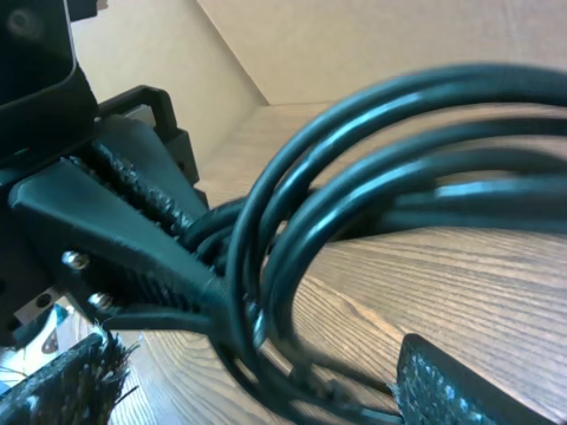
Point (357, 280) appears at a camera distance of 48.8 centimeters.
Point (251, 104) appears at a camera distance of 112.1 centimeters.
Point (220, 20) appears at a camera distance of 92.6 centimeters.
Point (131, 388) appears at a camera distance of 59.4 centimeters.
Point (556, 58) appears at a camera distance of 48.5 centimeters.
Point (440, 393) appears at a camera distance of 7.6 centimeters.
